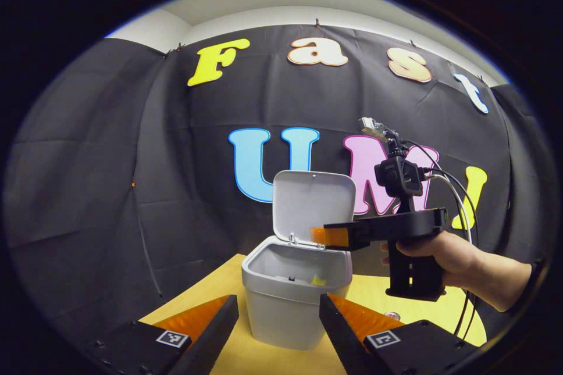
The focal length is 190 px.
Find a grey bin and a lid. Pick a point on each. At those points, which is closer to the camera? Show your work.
Grey bin: at (289, 263), depth ~ 49.6 cm
Lid: at (312, 195), depth ~ 42.1 cm
Depths: 42.1 < 49.6
Answer: lid
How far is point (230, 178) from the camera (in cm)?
70.7
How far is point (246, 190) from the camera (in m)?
0.706
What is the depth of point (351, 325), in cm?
8.6
